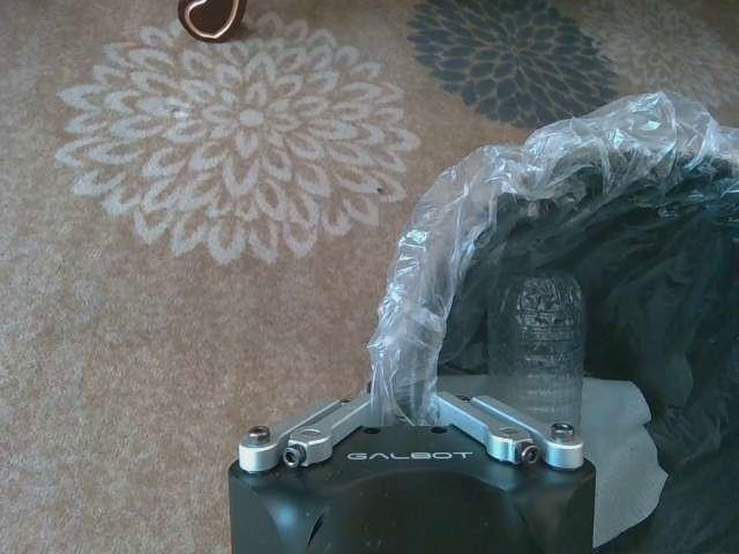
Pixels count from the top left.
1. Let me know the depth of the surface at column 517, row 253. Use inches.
8.0 in.
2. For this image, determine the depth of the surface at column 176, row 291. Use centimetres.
48.2 cm.
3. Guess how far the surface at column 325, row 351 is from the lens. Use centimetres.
48.4 cm.
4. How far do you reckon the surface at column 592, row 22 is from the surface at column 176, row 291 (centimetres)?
91.2 cm.
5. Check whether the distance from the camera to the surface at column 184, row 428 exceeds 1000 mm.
No.
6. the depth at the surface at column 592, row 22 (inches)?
34.6 in.
